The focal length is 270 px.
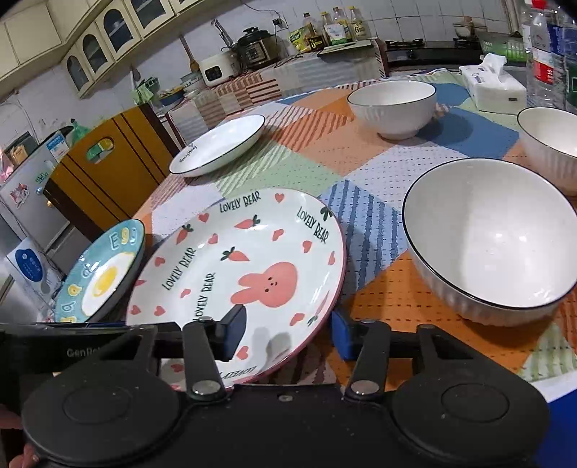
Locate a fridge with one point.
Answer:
(25,201)

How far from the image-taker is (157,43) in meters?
1.421

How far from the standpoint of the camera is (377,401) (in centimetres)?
5.4

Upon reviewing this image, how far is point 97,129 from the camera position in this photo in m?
0.548

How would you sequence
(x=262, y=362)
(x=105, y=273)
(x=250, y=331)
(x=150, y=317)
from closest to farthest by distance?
(x=262, y=362), (x=250, y=331), (x=150, y=317), (x=105, y=273)

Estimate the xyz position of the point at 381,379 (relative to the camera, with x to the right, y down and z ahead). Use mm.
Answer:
(24, 33, 60)

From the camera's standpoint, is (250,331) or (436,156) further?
(436,156)

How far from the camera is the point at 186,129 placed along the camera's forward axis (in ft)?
5.095

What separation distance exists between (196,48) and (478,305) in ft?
6.987

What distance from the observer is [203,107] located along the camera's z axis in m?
1.411

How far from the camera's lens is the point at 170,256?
0.264 meters

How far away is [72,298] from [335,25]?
1716mm

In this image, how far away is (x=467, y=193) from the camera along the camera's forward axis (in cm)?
15.7

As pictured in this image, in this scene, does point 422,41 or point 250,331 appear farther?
point 422,41

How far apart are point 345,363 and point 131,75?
8.392 feet

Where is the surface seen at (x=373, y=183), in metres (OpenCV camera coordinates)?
(0.090, -0.070, 0.264)

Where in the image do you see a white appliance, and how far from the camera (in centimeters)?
(216, 70), 135.2 centimeters

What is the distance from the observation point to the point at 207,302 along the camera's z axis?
0.224m

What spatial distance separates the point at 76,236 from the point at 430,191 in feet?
4.751

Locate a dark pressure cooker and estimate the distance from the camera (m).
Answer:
(257, 47), 1.237 m
